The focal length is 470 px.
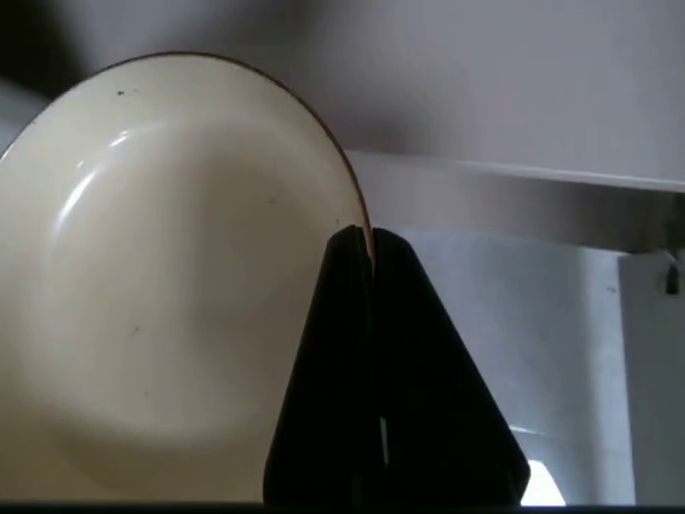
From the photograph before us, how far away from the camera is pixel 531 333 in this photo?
1.928ft

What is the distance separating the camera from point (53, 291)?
0.157 meters

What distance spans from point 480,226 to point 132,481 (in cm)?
39.9

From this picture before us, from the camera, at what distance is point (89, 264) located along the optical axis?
0.159 metres

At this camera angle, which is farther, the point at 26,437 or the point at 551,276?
the point at 551,276

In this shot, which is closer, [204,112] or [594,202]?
[204,112]

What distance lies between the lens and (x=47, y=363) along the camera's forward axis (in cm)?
15.3

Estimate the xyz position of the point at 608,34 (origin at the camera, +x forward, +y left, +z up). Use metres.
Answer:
(0.216, -0.123, 0.103)

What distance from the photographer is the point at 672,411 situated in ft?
1.235

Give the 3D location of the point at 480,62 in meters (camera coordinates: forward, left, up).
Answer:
(0.226, -0.067, 0.094)

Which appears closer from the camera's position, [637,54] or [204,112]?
[204,112]

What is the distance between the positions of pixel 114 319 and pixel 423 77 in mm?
177

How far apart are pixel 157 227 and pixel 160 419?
65mm

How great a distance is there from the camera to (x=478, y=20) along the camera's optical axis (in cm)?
22.7

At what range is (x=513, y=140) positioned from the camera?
0.222m

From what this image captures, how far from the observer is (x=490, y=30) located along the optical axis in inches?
8.88

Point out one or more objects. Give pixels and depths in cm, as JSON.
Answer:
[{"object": "shallow bowl", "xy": [150, 286], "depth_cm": 16.0}]

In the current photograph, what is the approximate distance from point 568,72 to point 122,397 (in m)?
0.233
